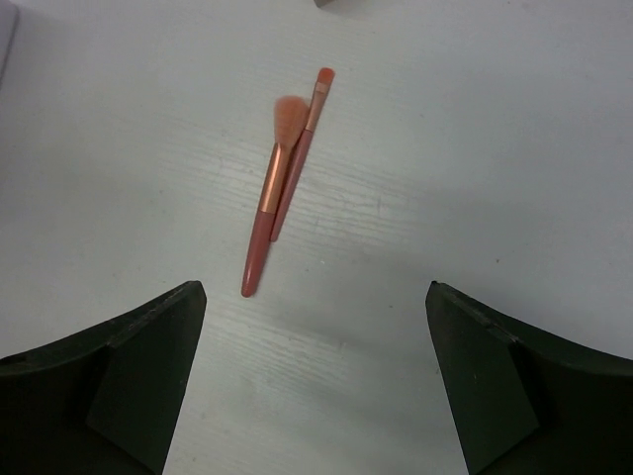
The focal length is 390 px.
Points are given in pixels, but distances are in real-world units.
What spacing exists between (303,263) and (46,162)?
0.18m

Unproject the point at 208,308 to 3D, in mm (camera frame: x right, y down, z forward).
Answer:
(-62, 43, 231)

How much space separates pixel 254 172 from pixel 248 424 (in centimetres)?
14.7

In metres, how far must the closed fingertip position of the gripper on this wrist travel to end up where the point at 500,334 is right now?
0.07

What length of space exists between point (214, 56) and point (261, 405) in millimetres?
210

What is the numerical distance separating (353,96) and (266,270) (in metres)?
0.11

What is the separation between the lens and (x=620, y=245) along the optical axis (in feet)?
0.66

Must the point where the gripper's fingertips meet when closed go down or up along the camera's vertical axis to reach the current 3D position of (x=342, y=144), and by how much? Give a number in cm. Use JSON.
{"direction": "up", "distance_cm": 7.3}

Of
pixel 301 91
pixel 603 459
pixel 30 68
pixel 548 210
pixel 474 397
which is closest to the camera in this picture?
pixel 603 459

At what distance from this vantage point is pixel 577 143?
0.676ft

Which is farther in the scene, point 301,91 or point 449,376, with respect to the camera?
point 301,91

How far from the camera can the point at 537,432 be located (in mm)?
72

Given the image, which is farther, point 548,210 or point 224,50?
point 224,50

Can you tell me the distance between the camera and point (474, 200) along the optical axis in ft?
0.70

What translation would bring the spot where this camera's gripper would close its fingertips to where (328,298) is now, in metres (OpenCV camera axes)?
(0.009, 0.015, 0.073)

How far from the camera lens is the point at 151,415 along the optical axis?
0.338ft

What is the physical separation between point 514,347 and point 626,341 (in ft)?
0.56

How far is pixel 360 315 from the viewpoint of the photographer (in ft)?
0.72

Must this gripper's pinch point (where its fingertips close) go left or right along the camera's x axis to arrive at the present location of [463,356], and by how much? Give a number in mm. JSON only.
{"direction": "right", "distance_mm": 42}

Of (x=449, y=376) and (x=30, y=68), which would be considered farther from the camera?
(x=30, y=68)

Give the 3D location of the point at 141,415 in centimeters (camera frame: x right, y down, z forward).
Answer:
(-4.3, 4.5, 9.7)

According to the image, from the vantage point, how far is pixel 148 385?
0.10 metres

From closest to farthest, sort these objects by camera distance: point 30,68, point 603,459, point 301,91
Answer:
point 603,459 → point 301,91 → point 30,68

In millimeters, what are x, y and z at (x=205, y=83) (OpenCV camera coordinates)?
(-66, -93, 237)

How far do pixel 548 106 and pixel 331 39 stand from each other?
126 mm

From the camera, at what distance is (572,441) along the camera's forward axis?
6.3cm

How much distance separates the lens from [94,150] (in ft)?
0.81
